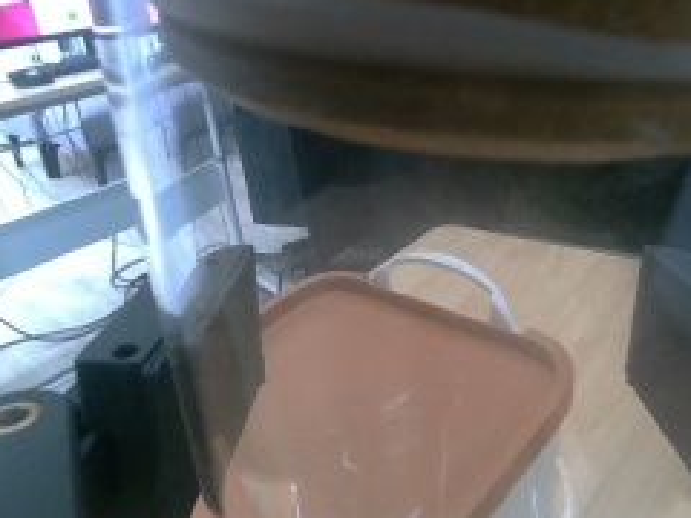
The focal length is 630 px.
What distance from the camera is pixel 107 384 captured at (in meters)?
0.080

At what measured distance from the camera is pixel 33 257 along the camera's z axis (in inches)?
71.48

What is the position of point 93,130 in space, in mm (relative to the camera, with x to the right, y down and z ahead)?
(-1163, -598, 2978)

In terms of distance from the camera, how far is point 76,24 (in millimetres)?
1751

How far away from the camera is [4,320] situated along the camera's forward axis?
6.895 ft

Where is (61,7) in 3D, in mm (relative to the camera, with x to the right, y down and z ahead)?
(-759, -679, 1718)

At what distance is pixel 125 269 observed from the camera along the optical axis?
2.356 m

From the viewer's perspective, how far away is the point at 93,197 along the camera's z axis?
1918 mm

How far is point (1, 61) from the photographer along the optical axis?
1.682 m

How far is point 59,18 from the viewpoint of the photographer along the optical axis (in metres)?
1.719

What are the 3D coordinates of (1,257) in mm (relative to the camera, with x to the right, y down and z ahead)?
(-922, -5, 1749)

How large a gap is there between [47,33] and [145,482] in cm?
191.3

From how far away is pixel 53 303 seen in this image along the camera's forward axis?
2.191m
